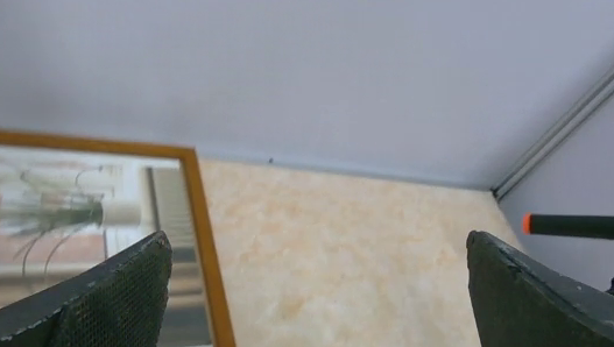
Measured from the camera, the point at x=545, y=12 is 77cm away.
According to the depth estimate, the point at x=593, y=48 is 86cm from the camera.
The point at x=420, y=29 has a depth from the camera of 73cm.
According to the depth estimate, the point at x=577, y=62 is 87cm from the camera.
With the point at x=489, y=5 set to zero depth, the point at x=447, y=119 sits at 17cm.
